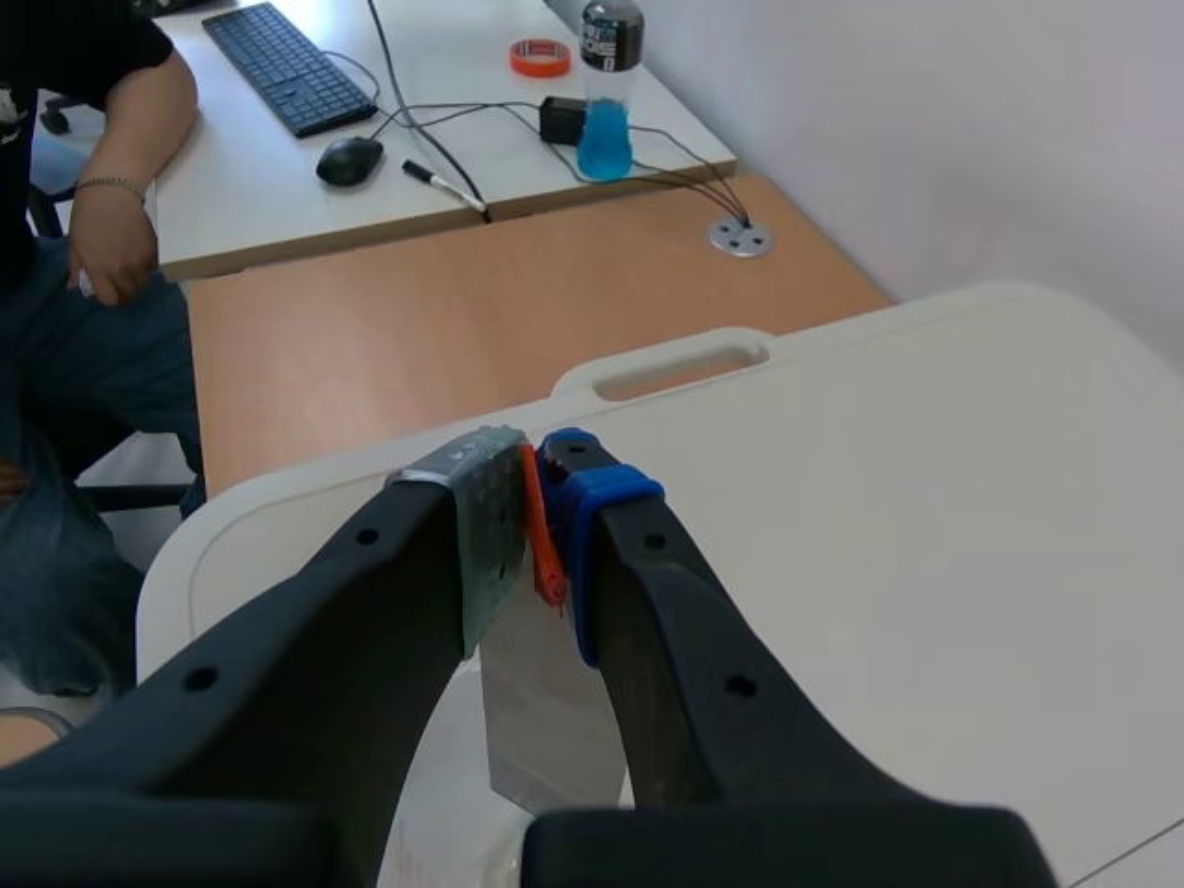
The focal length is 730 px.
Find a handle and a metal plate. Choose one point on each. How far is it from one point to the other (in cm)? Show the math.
Handle: at (746, 346), depth ≈ 42.0 cm
Metal plate: at (742, 241), depth ≈ 85.3 cm
Gap in the image plane ≈ 19.8 cm
Depth gap = 85.3 - 42.0 = 43.3 cm
Distance = sqrt(gap in the image plane^2 + depth gap^2) = sqrt(19.8^2 + 43.3^2) = 47.6 cm
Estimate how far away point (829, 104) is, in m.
0.80
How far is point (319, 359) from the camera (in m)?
0.71
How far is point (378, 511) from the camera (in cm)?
9.6
